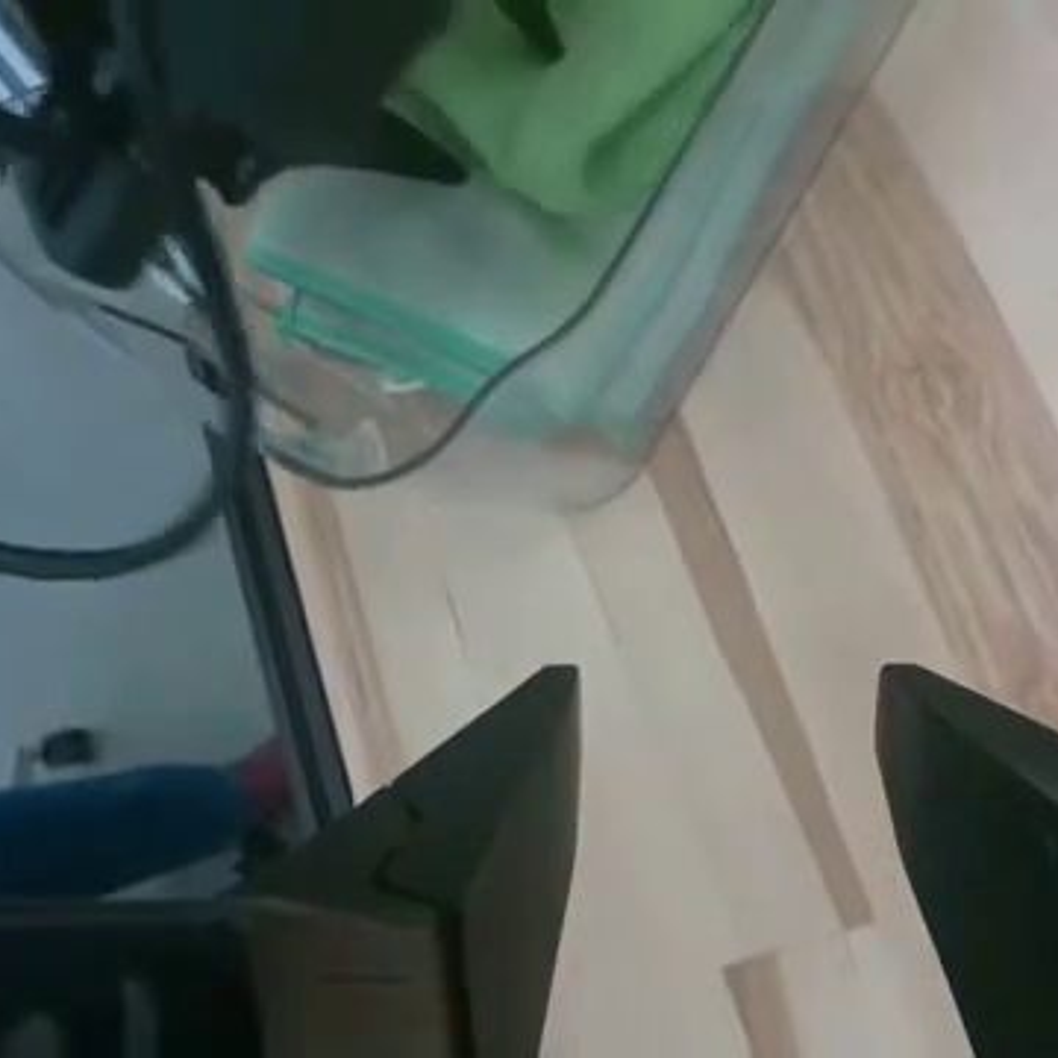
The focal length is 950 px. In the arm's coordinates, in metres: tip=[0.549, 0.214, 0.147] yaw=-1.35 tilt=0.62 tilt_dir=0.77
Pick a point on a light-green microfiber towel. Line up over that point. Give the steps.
Light-green microfiber towel: at (571, 121)
Where the gripper would land: (878, 691)
Gap right in the image ≈ -0.070 m
Gap up in the image ≈ 0.150 m
Image right, in the arm's axes = (cos(yaw), sin(yaw)) = (cos(-1.35), sin(-1.35)) = (0.219, -0.976)
Image up, in the arm's axes = (-sin(yaw), cos(yaw)) = (0.976, 0.219)
Move = gap right × image right + gap up × image up = -0.070 × (0.219, -0.976) + 0.150 × (0.976, 0.219) = (0.131, 0.101) m
New position = tip + move = (0.549, 0.214) + (0.131, 0.101) = (0.680, 0.315) m
Length of the move = √(0.131² + 0.101²) = 0.165 m
Lined up to begin with (within 0.02 m)? 0.165 ≥ 0.02, so no
